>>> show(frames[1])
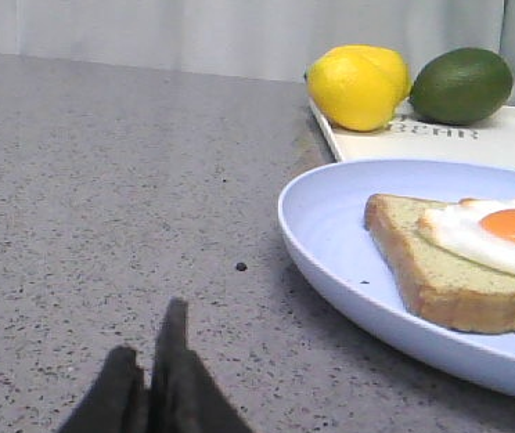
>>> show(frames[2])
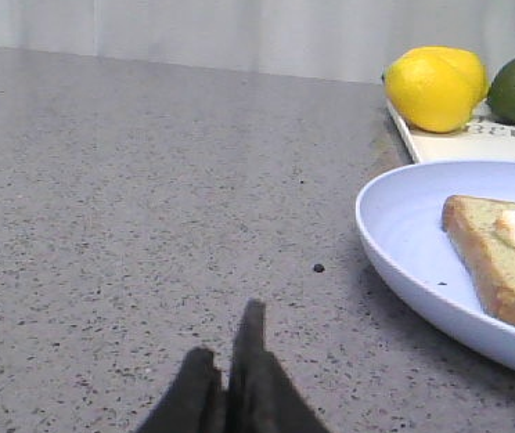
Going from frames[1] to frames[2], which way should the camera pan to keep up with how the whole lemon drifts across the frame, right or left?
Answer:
right
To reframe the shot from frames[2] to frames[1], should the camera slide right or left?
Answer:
right
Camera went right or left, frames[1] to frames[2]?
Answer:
left
